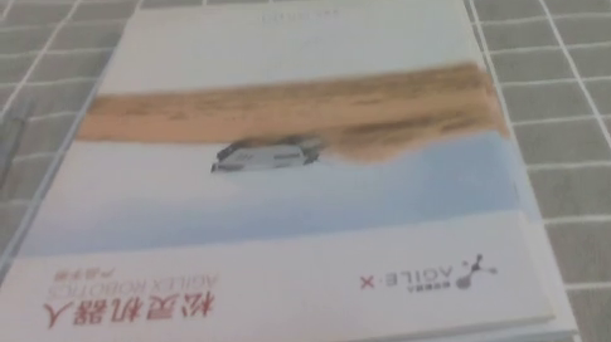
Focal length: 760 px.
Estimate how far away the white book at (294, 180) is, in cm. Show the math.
True span ≈ 21.7 cm
Edge pixels: (43, 202), (519, 162)
Apparent span = √((519 - 43)² + (202 - 162)²) = 478 px
Distance = focal length · true span / apparent span = 760 · 21.7 / 478 = 34.5 cm
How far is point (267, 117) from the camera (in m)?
0.40
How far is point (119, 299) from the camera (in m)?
0.30
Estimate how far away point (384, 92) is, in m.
0.41
